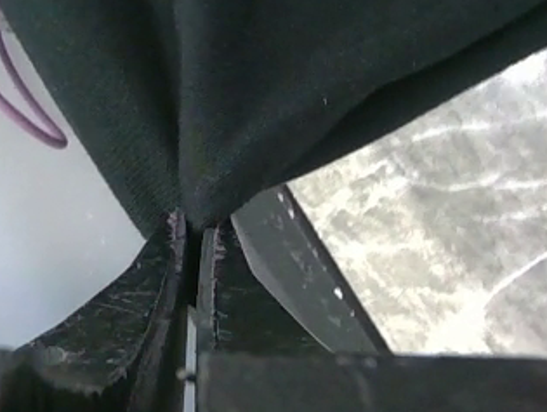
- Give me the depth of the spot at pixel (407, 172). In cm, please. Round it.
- It's about 35 centimeters away.
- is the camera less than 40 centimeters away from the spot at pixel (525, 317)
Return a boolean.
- True
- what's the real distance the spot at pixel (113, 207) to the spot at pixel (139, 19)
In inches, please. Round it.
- Around 13 inches, point to point.
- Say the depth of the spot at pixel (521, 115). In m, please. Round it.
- 0.31 meters or so.
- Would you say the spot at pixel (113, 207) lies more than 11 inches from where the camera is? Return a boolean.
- True
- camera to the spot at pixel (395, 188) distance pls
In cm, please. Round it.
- About 36 centimeters.
